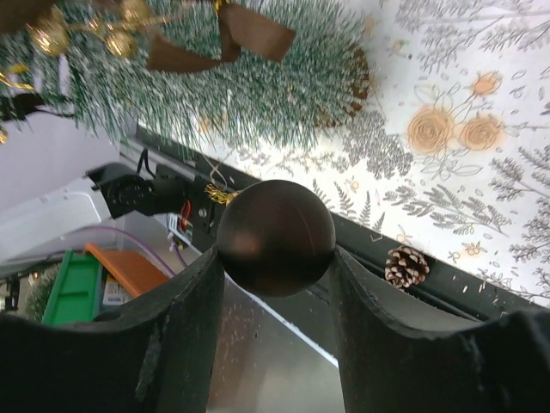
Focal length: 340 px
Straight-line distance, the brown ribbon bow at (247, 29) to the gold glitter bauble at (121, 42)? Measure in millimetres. Straight line: 67 millimetres.
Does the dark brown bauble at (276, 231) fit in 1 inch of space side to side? No.
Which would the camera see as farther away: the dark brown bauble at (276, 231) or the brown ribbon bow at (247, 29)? I think the brown ribbon bow.
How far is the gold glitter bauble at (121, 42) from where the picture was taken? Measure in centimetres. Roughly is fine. The camera is 17 centimetres from the gold glitter bauble at (121, 42).
